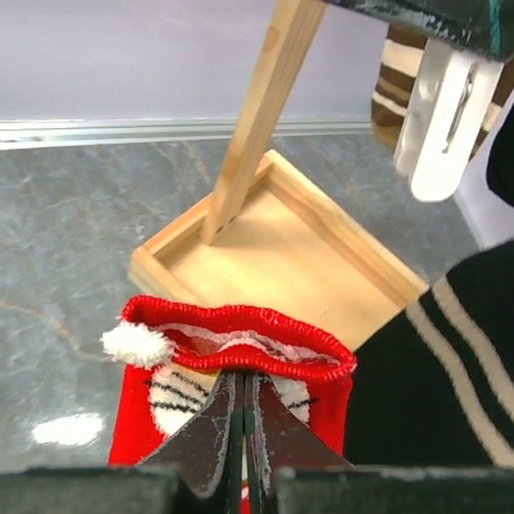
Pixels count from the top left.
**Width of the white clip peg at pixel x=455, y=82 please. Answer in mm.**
20

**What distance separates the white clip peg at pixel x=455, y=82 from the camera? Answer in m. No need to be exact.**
0.12

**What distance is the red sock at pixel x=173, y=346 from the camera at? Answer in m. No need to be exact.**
0.13

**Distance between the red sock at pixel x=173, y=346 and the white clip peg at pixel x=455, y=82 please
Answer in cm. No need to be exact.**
10

